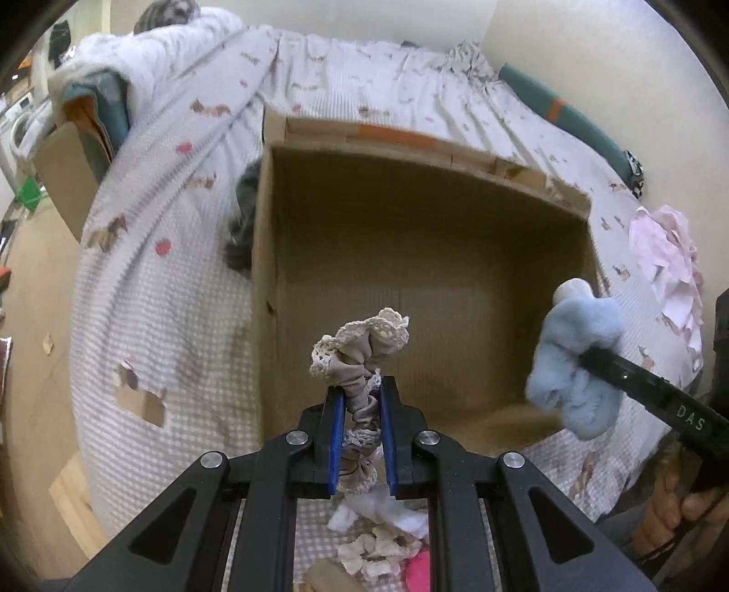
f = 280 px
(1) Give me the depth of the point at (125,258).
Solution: roughly 9 inches
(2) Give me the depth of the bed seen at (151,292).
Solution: roughly 9 inches
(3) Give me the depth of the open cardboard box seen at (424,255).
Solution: roughly 10 inches
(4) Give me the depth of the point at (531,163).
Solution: roughly 21 inches
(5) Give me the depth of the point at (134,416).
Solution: roughly 7 inches
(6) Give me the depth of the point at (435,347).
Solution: roughly 10 inches
